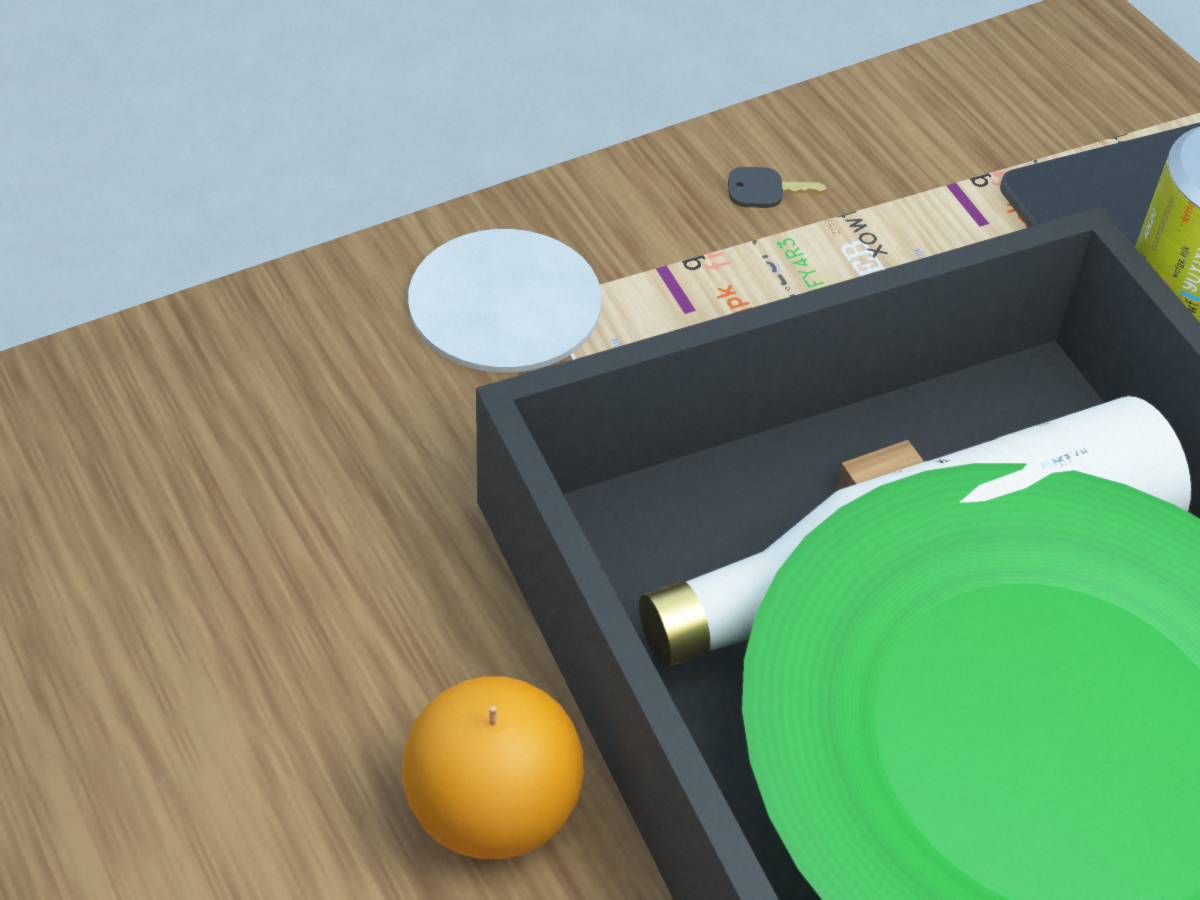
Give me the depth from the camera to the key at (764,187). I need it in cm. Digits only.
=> 94.2
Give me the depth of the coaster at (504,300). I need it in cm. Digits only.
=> 88.0
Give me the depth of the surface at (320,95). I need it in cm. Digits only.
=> 216.1
